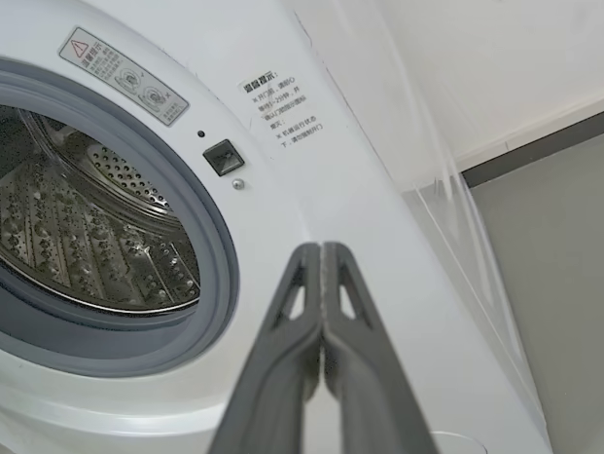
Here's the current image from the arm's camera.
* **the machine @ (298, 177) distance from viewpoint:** 31.7 centimeters.
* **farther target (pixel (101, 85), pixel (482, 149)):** Pixel (482, 149).
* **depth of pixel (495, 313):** 50.6 centimeters.
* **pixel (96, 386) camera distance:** 53.6 centimeters.
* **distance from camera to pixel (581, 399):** 54.4 centimeters.
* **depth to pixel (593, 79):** 81.2 centimeters.
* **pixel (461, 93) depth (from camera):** 87.3 centimeters.
